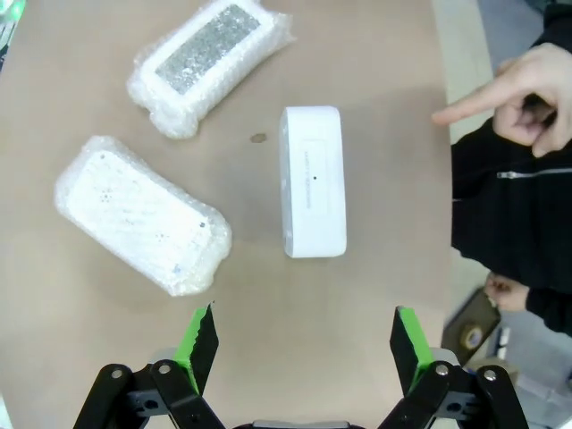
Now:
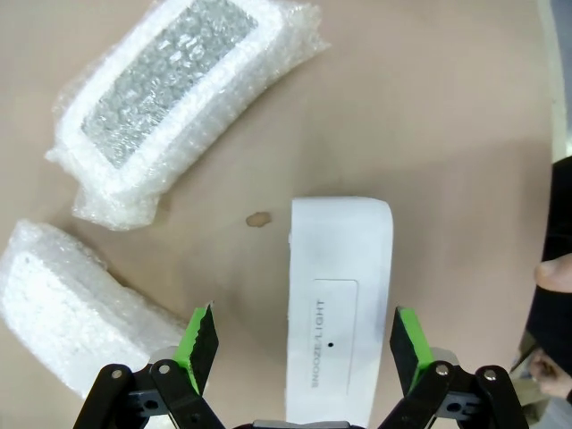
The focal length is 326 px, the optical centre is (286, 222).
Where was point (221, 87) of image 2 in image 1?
[242, 53]
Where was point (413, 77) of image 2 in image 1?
[345, 57]
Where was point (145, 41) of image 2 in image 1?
[198, 28]
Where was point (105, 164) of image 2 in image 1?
[173, 92]
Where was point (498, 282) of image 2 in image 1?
[419, 181]
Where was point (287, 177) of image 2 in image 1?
[274, 112]
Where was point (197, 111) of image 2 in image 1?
[230, 64]
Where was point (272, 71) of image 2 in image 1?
[267, 50]
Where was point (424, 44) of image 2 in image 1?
[351, 38]
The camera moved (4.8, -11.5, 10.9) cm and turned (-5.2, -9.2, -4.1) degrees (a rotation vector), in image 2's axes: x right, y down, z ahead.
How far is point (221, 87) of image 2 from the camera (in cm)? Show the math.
Same point in image 1: (242, 53)
Lens distortion: too large to triangulate
Depth ≈ 15.1 cm
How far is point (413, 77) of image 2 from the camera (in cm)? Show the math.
Same point in image 1: (345, 57)
Lens distortion: too large to triangulate
Depth ≈ 20.1 cm
